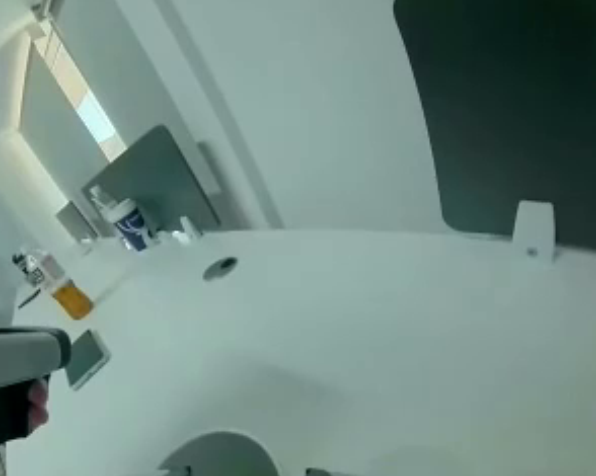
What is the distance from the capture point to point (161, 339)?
0.423 meters

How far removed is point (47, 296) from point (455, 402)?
57.58 inches

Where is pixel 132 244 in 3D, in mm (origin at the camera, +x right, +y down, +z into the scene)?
(-468, -1, 808)

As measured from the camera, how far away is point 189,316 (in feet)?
1.466

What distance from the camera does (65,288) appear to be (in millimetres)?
581

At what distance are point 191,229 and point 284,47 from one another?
43.2 centimetres

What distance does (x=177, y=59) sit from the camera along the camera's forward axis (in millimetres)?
564

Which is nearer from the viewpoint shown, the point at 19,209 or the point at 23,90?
the point at 23,90

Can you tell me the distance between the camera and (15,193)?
177.2 centimetres

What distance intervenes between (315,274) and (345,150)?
20.2cm

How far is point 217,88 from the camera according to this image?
567 millimetres

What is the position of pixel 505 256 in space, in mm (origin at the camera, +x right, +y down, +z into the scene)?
(240, 9, 336)

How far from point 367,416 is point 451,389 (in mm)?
74

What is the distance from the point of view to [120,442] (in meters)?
0.264

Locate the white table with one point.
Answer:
(540, 410)

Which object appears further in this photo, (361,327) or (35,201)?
(35,201)

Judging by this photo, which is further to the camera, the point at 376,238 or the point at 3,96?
the point at 3,96

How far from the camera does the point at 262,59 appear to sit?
0.493m
